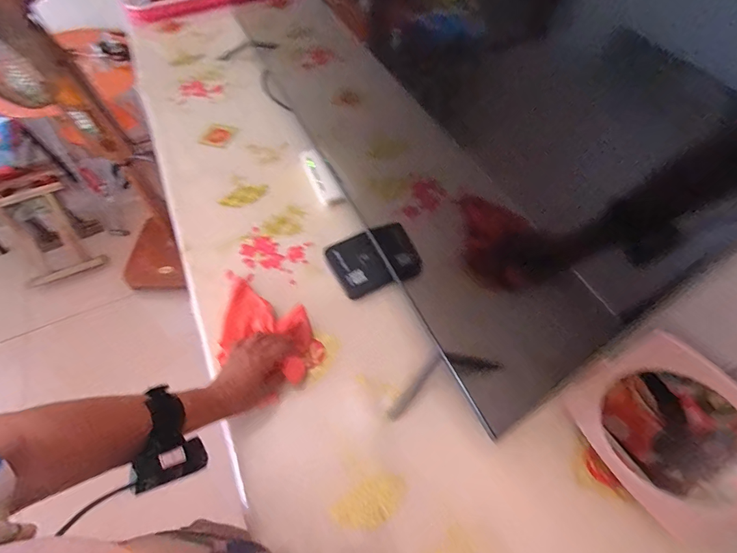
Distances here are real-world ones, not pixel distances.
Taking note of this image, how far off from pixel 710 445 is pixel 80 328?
78.22 inches

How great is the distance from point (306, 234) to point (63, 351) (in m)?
1.446

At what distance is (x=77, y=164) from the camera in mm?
1776

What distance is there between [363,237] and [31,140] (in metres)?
1.759

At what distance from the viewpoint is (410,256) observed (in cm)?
66.5

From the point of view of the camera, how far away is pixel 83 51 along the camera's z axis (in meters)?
1.397

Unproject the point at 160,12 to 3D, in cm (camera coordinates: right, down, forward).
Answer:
(-62.2, -79.0, 116.9)

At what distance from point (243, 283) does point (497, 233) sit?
0.444 m

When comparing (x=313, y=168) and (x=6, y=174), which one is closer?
(x=313, y=168)

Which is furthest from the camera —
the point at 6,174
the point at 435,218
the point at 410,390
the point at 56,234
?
the point at 56,234

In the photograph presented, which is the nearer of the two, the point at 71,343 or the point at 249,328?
the point at 249,328

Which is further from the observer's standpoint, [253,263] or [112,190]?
[112,190]

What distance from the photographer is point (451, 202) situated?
75.9cm

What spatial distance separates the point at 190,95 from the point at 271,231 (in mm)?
522

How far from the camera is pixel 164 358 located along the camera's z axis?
1.624m

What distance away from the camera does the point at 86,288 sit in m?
1.590

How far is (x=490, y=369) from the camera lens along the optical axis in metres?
0.554

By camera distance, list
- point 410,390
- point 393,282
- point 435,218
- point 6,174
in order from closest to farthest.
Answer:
point 410,390 → point 393,282 → point 435,218 → point 6,174

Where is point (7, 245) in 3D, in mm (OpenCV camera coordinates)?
(-1522, -131, 1650)

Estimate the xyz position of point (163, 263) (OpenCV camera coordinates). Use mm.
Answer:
(-813, -53, 1552)

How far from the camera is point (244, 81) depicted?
39.47 inches

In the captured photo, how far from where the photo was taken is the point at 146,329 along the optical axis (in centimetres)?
160.5

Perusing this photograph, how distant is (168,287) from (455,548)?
148.8cm
